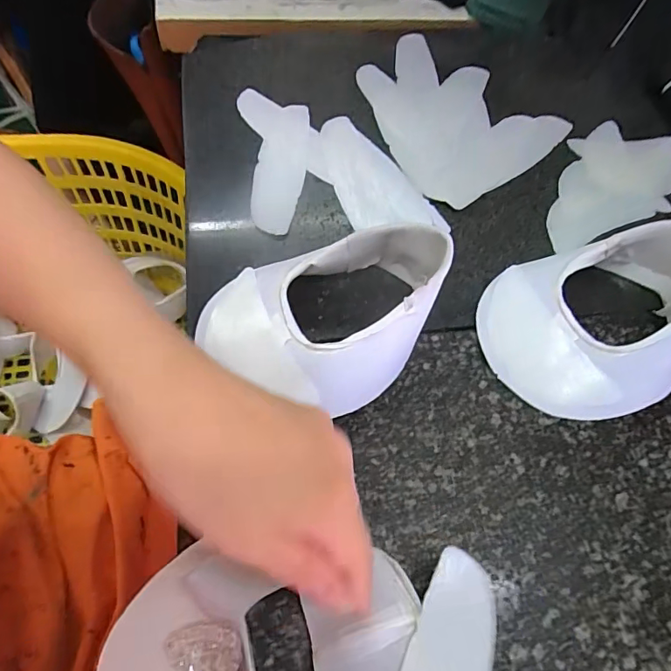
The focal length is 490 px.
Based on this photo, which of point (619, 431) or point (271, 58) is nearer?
point (619, 431)

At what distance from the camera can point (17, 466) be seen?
39.5 centimetres

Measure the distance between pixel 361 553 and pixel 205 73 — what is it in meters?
0.45

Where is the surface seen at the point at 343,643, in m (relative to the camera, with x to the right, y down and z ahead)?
(0.004, 0.148, 0.235)

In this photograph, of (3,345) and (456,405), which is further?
(3,345)

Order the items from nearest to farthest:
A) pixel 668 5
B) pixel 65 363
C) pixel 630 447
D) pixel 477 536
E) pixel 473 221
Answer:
1. pixel 477 536
2. pixel 630 447
3. pixel 473 221
4. pixel 668 5
5. pixel 65 363

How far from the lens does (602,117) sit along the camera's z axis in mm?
459

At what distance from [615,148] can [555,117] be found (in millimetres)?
60

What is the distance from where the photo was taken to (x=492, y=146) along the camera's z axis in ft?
1.43

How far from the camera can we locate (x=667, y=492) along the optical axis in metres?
0.31

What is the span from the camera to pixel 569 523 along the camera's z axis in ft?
0.96

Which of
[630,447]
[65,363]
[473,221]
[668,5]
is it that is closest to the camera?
[630,447]

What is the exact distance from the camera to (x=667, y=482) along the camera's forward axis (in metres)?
0.31

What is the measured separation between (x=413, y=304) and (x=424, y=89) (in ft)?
0.89

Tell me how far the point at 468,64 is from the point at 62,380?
721 millimetres

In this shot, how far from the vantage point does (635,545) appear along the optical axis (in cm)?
28.9

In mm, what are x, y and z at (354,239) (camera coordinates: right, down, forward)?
(13, -64, 327)

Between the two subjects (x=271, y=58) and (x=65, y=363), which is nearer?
(x=271, y=58)

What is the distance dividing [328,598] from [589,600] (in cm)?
16.5

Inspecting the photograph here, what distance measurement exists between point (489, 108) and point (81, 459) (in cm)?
48.4

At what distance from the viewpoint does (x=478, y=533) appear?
28.7 cm

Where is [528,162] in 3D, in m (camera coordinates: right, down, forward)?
(0.169, -0.152, 0.429)

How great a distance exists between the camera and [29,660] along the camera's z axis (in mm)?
322
